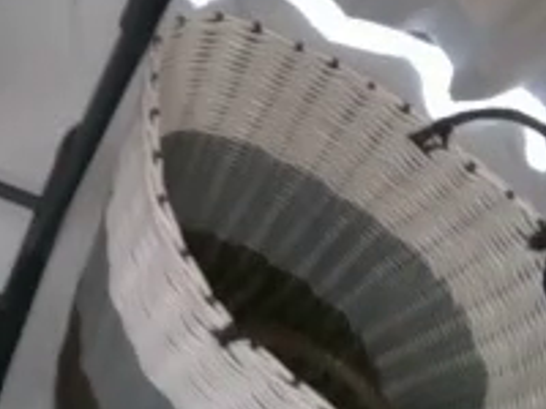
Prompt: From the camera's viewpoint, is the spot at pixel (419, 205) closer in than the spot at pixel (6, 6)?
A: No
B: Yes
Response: B: Yes

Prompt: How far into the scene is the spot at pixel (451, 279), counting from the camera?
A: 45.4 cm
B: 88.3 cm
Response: B: 88.3 cm

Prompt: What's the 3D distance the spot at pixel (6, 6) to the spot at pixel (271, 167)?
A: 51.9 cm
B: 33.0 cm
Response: A: 51.9 cm

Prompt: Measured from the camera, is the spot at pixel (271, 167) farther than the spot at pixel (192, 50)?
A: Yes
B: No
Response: A: Yes

